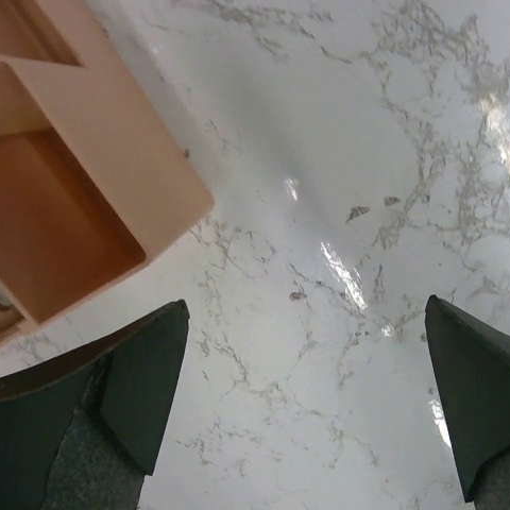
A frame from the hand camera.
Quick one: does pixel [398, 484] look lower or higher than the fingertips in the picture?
lower
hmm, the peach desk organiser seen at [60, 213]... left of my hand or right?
left
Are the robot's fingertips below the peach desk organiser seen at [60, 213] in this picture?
yes
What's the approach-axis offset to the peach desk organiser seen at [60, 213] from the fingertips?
7.0 cm
